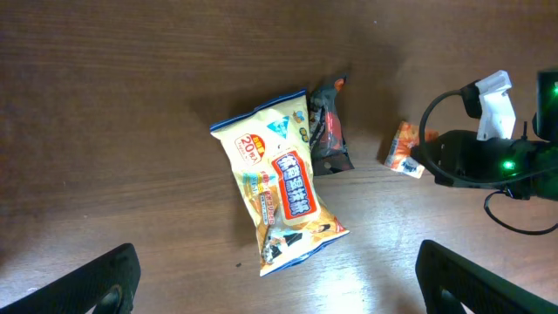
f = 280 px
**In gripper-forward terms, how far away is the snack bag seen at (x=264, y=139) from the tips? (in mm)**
The snack bag seen at (x=264, y=139) is 262 mm ahead.

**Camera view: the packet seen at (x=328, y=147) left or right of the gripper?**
That's right.

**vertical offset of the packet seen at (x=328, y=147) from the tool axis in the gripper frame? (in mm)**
The TCP, moving up or down in the gripper's own frame to center on the packet seen at (x=328, y=147), needs to go 85 mm down.

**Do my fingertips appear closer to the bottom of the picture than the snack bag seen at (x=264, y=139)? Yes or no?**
Yes.

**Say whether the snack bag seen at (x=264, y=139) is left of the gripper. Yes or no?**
Yes

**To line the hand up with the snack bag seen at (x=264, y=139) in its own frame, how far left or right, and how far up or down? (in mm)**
Aligning the claw with the snack bag seen at (x=264, y=139) in gripper coordinates takes 19 mm to the left and 65 mm down.

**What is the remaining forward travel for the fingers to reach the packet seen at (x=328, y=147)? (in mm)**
Approx. 281 mm.

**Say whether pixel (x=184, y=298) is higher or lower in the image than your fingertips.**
In the image, pixel (x=184, y=298) appears lower than the fingertips.

